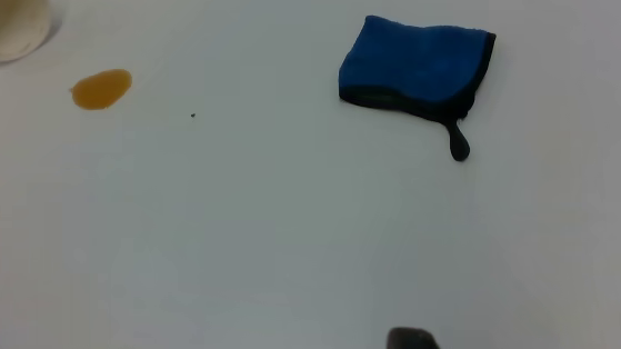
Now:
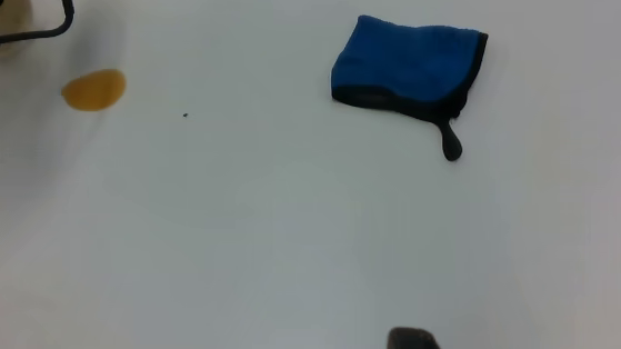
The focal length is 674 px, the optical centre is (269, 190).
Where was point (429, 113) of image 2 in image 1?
[437, 114]
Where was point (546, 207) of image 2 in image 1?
[554, 207]
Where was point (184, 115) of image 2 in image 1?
[192, 115]
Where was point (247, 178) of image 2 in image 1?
[254, 178]
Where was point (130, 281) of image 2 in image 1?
[138, 281]
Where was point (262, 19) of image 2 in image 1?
[270, 19]
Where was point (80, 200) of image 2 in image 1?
[88, 200]
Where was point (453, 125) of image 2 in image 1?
[461, 125]
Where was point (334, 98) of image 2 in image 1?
[342, 98]
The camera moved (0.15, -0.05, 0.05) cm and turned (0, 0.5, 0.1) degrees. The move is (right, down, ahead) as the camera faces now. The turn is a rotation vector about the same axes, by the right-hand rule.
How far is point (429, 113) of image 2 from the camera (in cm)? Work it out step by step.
Match in image 1: (437, 114)
Lens distortion: small
Corrected for the turn = (437, 114) rotated by (0, -0.5, -0.1) degrees = (431, 114)
Shift in x = 431 − 429 = 2 px, too small to triangulate
Depth ≈ 57.8 cm
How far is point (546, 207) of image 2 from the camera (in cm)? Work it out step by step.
Match in image 1: (554, 207)
Lens distortion: small
Corrected for the turn = (554, 207) rotated by (0, -0.5, -0.1) degrees = (547, 206)
Shift in x = 547 − 546 = 1 px, too small to triangulate
Depth ≈ 52.8 cm
